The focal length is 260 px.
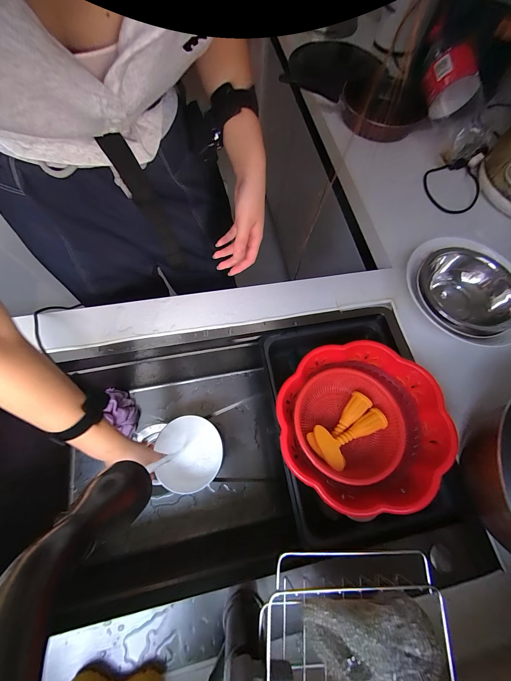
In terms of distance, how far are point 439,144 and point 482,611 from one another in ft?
3.040

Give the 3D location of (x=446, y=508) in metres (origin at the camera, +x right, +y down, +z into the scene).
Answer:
(0.326, 0.287, 0.449)

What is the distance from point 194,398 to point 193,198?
0.436m

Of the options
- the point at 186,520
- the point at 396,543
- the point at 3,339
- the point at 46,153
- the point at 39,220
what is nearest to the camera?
the point at 3,339

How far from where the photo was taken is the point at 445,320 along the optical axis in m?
0.442

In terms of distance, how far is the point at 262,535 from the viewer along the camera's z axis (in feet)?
1.741

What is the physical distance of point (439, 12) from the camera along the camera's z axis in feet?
2.062

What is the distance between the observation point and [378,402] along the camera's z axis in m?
0.442

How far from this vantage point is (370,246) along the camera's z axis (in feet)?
2.038

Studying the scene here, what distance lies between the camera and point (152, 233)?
43.9 cm

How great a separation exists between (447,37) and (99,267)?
94.4 cm

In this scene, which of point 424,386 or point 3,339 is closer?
point 3,339

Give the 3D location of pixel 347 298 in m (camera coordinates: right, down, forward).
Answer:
(0.181, -0.083, 0.520)

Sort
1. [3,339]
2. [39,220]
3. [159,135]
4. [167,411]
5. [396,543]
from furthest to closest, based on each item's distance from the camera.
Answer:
1. [167,411]
2. [396,543]
3. [39,220]
4. [159,135]
5. [3,339]

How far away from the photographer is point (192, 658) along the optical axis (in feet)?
1.049

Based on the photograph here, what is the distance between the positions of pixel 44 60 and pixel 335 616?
1.548 feet

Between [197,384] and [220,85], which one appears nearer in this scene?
[220,85]

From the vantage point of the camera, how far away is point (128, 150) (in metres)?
0.327

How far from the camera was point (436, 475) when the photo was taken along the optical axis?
35.2 cm

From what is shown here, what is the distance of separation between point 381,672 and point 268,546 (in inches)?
12.94

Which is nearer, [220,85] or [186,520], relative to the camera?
[220,85]

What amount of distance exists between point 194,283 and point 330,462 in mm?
464

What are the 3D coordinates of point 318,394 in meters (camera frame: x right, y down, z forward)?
(0.113, 0.098, 0.475)
